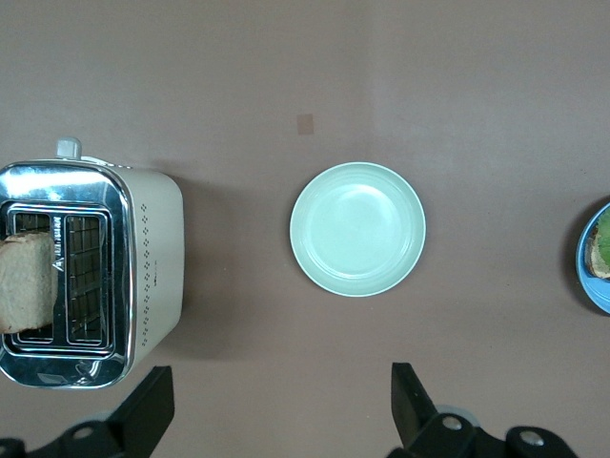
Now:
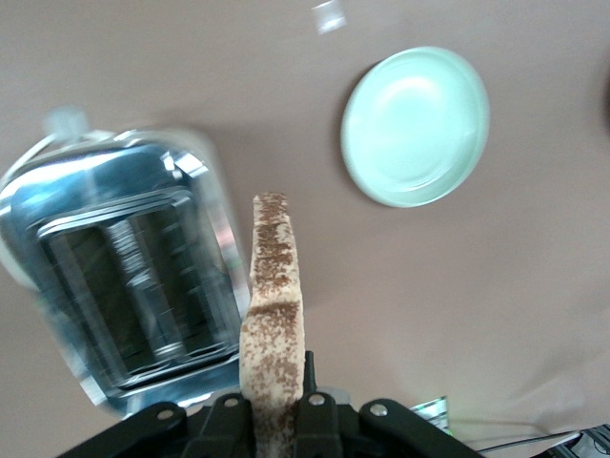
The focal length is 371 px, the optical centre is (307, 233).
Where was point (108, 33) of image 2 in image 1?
[140, 100]
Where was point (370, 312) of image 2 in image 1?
[286, 387]
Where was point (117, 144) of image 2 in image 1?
[75, 165]
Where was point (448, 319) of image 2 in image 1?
[366, 425]
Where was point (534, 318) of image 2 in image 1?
out of view
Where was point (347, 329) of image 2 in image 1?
[260, 396]
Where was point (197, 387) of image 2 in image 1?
[68, 372]
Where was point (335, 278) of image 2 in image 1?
[261, 341]
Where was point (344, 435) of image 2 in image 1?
on the gripper
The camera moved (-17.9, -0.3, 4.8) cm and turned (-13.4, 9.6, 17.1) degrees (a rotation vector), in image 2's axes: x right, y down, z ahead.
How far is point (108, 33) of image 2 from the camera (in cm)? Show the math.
Match in image 1: (140, 100)
Lens distortion: small
With the camera's turn undone = (140, 100) rotated by (13.4, -9.6, -17.1) degrees = (-22, 52)
Disparity in x = -22 - 108 = -130 px
Pixels from centre = -22 - 307 = -329 px
Depth = (focal length * move right - pixels from centre * move ahead) / disparity = (371 * (-17.9) - (-329) * 4.8) / (-130) = (-6640.9 - (-1579.2)) / (-130) = -5061.7 / (-130) = 38.9 cm
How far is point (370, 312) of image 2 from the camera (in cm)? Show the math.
Match in image 1: (286, 387)
Lens distortion: small
With the camera's turn undone = (286, 387) rotated by (13.4, -9.6, -17.1) degrees = (258, 303)
Disparity in x = 258 - 370 = -112 px
Pixels from centre = 258 - 307 = -49 px
Depth = (focal length * move right - pixels from centre * move ahead) / disparity = (371 * (-17.9) - (-49) * 4.8) / (-112) = (-6640.9 - (-235.2)) / (-112) = -6405.7 / (-112) = 57.2 cm
